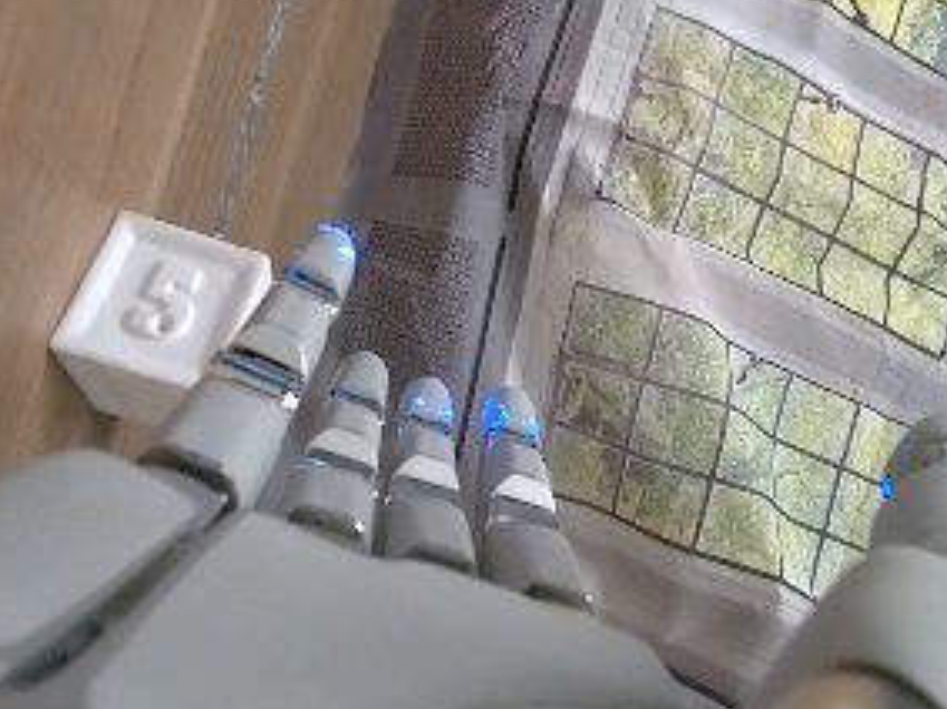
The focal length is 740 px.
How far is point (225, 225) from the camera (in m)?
0.373
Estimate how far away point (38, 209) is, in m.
0.216
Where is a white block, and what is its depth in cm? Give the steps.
Pixel: (175, 282)
Edges: (104, 409), (202, 234)
Apparent span = √((202 − 104)² + (409 − 234)²) = 201 px
Real span ≈ 6.9 cm
Distance from the camera = focal length × real span ÷ apparent span = 740 × 6.9 ÷ 201 = 25.4 cm
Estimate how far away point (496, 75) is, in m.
0.600
